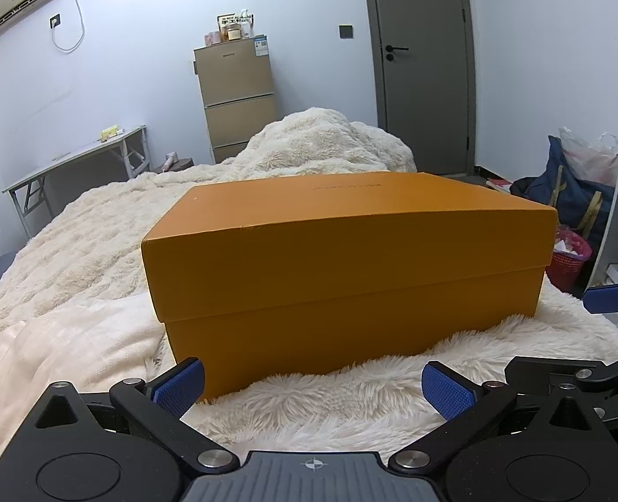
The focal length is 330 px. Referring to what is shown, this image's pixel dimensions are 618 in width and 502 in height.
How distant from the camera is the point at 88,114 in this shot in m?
1.84

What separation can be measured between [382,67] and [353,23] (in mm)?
375

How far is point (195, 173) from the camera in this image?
1.27 meters

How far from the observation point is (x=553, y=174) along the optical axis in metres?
1.28

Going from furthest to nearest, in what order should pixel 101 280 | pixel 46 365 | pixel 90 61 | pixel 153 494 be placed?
pixel 90 61 > pixel 101 280 > pixel 46 365 > pixel 153 494

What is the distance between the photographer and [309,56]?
1.96 metres

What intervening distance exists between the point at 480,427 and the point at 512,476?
2.2 centimetres

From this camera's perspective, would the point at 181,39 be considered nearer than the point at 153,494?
No

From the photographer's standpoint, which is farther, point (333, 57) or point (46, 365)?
point (333, 57)

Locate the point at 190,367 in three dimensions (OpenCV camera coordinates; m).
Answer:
(-0.048, 0.046, 0.122)

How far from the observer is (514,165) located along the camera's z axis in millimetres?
1943

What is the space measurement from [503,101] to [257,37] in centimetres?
165.5

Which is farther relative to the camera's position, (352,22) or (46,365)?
(352,22)

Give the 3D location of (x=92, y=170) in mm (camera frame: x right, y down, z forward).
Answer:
(-1434, -576, 1851)

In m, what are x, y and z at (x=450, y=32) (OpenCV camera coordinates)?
(1.028, -1.665, 1.927)

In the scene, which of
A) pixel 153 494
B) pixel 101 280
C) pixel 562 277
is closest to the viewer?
pixel 153 494

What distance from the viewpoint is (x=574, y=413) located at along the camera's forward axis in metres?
0.07

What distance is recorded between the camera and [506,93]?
5.972ft

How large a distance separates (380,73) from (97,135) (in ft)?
6.59

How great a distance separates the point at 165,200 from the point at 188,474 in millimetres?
1137

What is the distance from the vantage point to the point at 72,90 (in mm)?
1721

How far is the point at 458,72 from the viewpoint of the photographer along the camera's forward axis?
2.08m

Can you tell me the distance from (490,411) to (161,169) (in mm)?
2167
